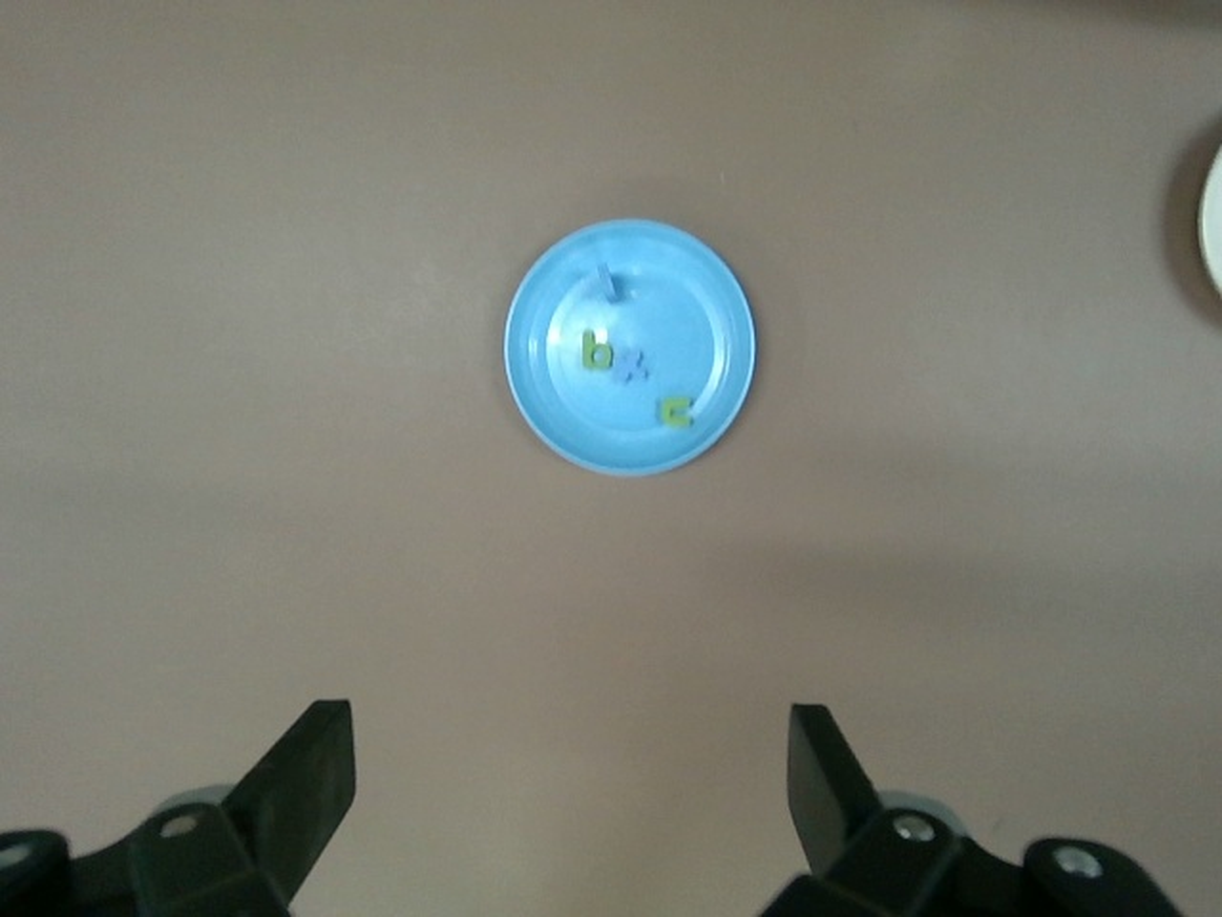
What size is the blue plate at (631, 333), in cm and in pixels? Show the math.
Real span ≈ 20.1 cm
Edges: (631, 220), (631, 474)
Span in the image = 474 - 220 = 254 px
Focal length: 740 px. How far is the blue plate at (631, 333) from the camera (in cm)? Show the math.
Depth = focal length * real span / span in the image = 740 * 20.1 / 254 = 58.6 cm
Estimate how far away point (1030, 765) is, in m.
0.636
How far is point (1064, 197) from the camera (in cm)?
57.9
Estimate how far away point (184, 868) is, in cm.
9.5
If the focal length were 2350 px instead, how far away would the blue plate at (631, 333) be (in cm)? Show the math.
Depth = focal length * real span / span in the image = 2350 * 20.1 / 254 = 186.0 cm
